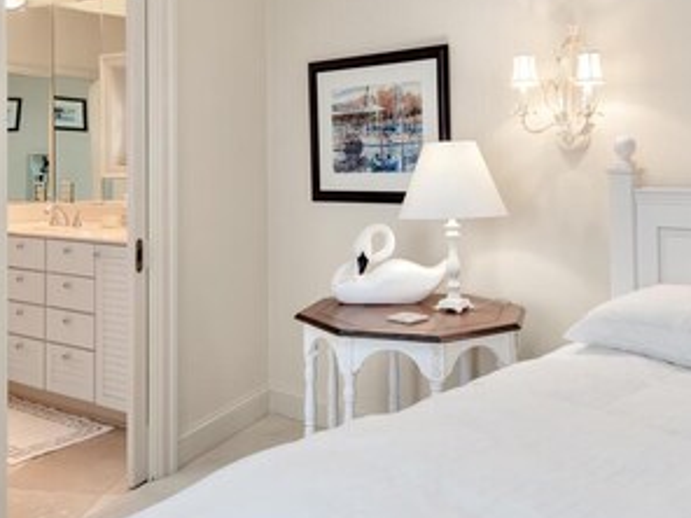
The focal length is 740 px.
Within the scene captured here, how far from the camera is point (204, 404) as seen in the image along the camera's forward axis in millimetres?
3297

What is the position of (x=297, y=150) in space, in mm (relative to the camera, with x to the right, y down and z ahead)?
(-224, -513, 3429)

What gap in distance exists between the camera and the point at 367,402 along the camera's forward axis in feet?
11.0

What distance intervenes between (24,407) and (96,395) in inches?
25.3

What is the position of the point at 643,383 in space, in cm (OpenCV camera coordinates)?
(71, 29, 186)

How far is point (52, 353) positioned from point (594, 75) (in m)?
2.89

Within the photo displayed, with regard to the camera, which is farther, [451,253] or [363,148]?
[363,148]

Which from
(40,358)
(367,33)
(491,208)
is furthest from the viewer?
(40,358)

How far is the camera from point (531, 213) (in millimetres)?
2798

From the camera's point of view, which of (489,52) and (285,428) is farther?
(285,428)

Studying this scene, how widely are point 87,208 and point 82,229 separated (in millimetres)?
238

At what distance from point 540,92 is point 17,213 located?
10.4ft

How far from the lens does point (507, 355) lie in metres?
2.55

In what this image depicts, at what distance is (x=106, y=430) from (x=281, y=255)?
1.19m

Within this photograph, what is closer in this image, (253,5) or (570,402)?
(570,402)

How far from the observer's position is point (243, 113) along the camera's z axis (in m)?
3.34

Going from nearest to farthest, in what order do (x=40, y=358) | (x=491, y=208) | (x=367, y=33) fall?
(x=491, y=208) → (x=367, y=33) → (x=40, y=358)

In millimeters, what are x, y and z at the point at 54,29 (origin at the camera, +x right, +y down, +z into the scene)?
(-1699, -1344, 4171)

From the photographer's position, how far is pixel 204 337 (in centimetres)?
325

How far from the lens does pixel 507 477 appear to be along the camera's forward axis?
1311 millimetres

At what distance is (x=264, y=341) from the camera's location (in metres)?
3.62

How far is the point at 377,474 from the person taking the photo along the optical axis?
4.27 feet

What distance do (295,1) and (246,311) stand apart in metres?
1.46
